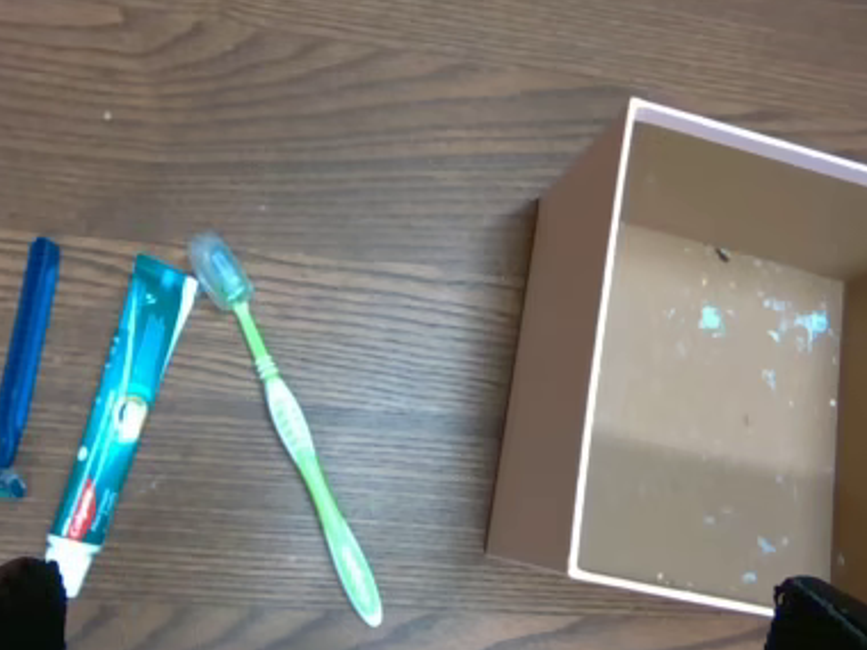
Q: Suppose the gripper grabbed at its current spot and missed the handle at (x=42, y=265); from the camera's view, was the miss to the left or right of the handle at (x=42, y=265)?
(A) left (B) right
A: (B)
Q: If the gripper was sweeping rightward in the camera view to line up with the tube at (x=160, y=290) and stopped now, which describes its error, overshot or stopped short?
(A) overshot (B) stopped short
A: (A)
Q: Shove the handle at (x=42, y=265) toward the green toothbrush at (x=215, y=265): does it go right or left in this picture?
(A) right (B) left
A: (A)
